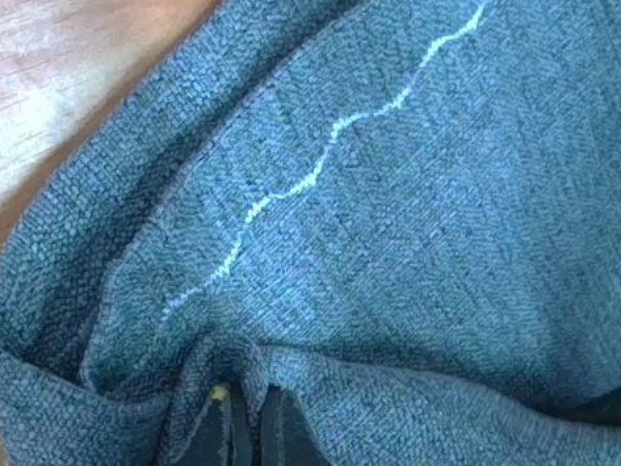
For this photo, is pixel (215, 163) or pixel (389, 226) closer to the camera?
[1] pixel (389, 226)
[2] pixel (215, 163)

2

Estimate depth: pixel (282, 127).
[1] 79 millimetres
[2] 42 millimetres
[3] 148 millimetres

3

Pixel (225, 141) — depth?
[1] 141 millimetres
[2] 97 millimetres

1

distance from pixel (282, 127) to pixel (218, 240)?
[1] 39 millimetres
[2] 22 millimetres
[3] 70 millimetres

2

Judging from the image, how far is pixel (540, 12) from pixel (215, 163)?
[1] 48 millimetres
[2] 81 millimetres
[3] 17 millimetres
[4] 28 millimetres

2

